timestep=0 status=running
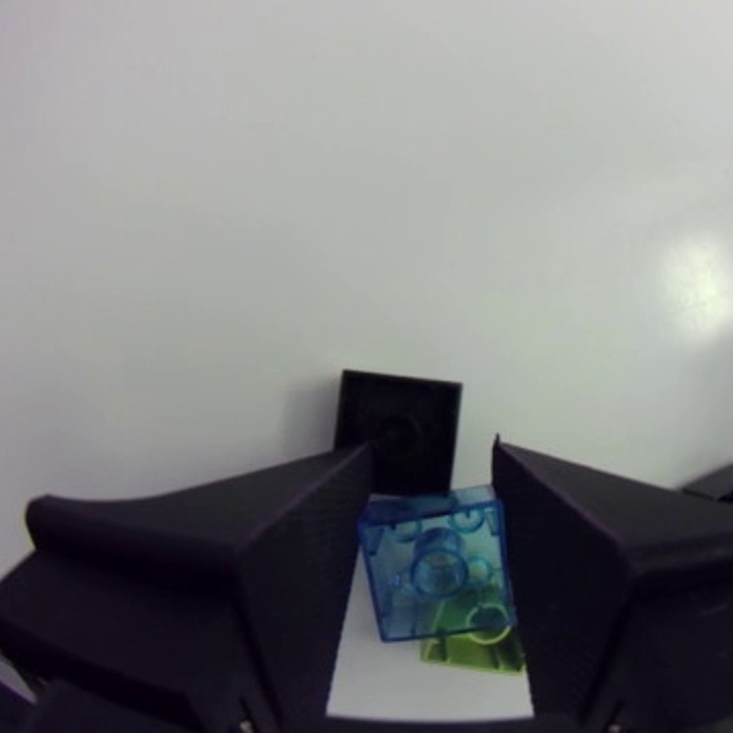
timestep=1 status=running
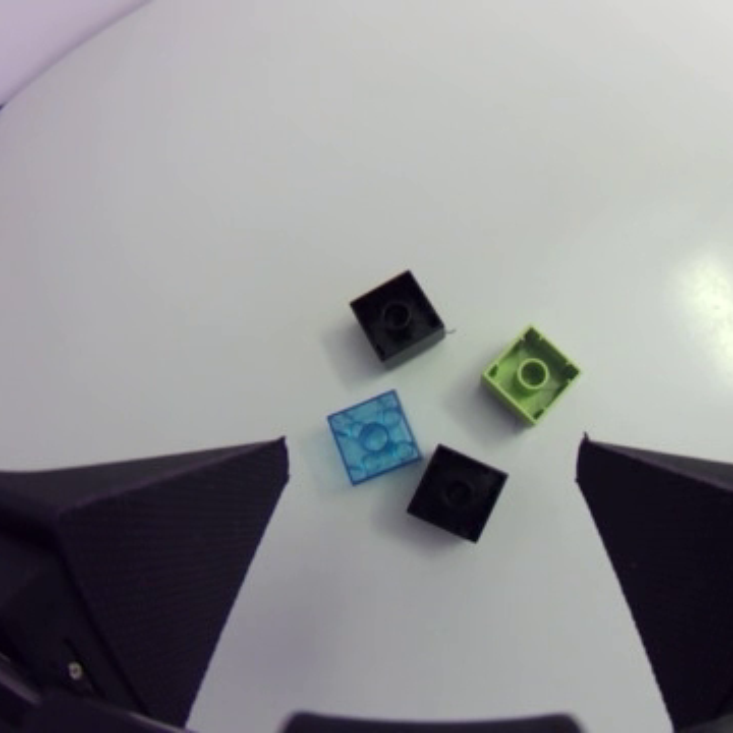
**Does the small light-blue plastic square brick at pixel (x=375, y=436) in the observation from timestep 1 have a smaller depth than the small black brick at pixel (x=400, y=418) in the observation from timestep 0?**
No

